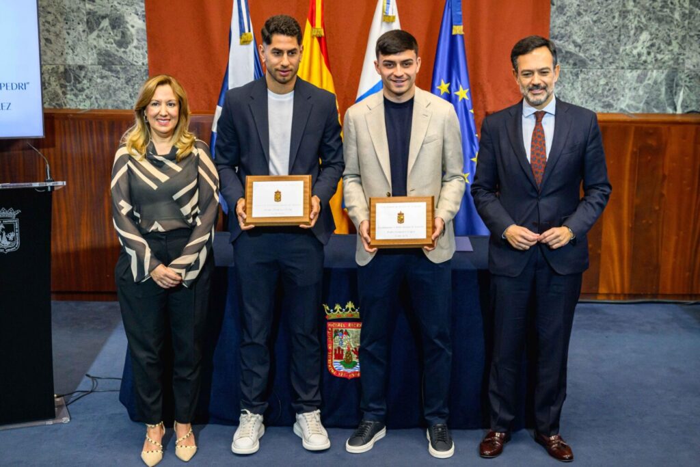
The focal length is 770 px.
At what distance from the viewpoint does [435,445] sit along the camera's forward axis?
3.22m

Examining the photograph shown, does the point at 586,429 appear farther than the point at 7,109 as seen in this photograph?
No

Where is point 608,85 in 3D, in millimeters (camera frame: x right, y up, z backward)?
(1783, 1025, -5312)

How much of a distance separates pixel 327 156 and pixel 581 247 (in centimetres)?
108

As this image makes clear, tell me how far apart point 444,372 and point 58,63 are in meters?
3.63

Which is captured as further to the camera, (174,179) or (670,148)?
(670,148)

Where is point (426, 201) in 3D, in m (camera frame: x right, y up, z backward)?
(0.29, 0.12, -2.93)

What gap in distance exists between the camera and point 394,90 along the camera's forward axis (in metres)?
2.98

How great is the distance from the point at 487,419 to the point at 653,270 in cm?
234

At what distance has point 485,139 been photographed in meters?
3.06

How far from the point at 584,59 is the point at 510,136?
2.62 m

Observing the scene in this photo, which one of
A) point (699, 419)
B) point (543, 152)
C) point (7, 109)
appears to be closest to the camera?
point (543, 152)

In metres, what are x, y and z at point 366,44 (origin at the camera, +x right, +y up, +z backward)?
(0.11, 1.24, -5.04)

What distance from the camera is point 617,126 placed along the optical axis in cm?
501

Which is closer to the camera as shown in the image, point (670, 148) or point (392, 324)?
point (392, 324)

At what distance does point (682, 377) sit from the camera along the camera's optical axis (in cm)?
405

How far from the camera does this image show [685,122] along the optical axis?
5000 mm

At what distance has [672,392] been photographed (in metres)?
3.87

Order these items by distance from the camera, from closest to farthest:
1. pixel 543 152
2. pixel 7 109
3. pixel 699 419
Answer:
pixel 543 152 → pixel 699 419 → pixel 7 109

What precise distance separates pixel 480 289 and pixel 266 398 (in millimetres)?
1057

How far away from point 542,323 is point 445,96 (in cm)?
214

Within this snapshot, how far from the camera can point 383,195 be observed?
3061 millimetres

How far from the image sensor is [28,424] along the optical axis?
11.5 ft
